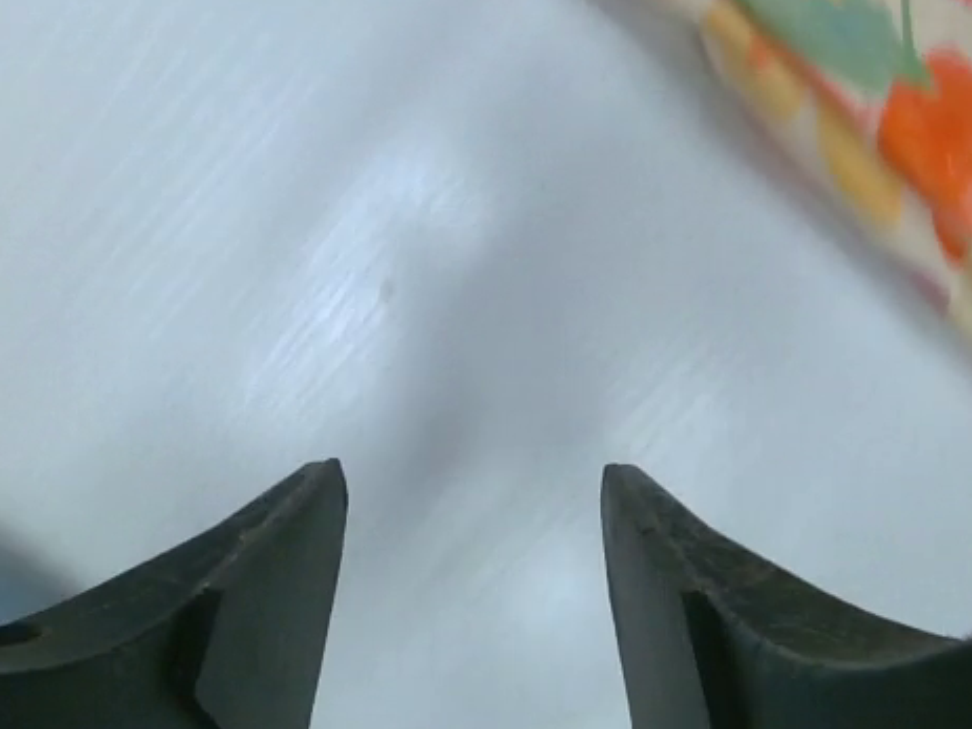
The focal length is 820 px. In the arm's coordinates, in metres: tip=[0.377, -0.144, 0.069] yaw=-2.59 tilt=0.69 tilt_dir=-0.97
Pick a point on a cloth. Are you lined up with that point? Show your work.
Cloth: pixel (947, 40)
Where the gripper would land if it went straight down: (488, 408)
Offset right in the image ≈ 0.101 m
Offset up in the image ≈ 0.084 m
Image right, in the arm's axes = (cos(yaw), sin(yaw)) = (cos(-2.59), sin(-2.59)) = (-0.852, -0.524)
Image up, in the arm's axes = (-sin(yaw), cos(yaw)) = (0.524, -0.852)
Move = offset right × image right + offset up × image up = 0.101 × (-0.852, -0.524) + 0.084 × (0.524, -0.852) = (-0.042, -0.124) m
Target = tip + move = (0.377, -0.144) + (-0.042, -0.124) = (0.335, -0.268) m
Distance to move = √((-0.042)² + (-0.124)²) = 0.131 m
Lined up (within 0.02 m)? 0.131 ≥ 0.02, so no
